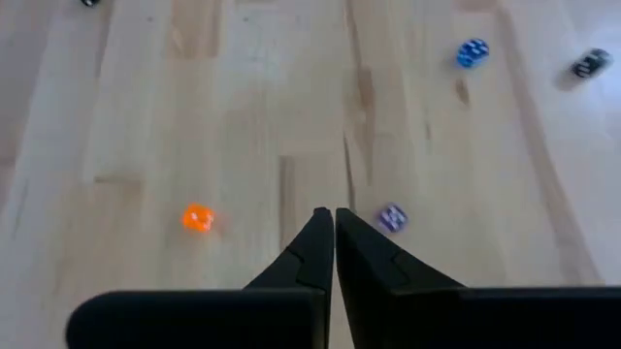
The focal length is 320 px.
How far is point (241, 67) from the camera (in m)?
0.228
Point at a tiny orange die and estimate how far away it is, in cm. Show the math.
Pixel: (197, 218)
Edges: (183, 213), (213, 223)
Apparent span = √((213 - 183)² + (223 - 213)²) = 32 px
Real span ≈ 1.8 cm
Depth = focal length × real span / apparent span = 320 × 1.8 / 32 = 18.0 cm
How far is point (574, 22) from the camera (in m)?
0.231
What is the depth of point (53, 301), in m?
0.182
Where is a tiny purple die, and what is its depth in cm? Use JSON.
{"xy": [392, 217], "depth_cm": 19.1}
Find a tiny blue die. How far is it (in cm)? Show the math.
Pixel: (473, 51)
Edges: (462, 44), (479, 62)
Apparent span = √((479 - 462)² + (62 - 44)²) = 25 px
Real span ≈ 1.7 cm
Depth = focal length × real span / apparent span = 320 × 1.7 / 25 = 21.8 cm
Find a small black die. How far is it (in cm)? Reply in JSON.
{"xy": [590, 63], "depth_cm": 20.8}
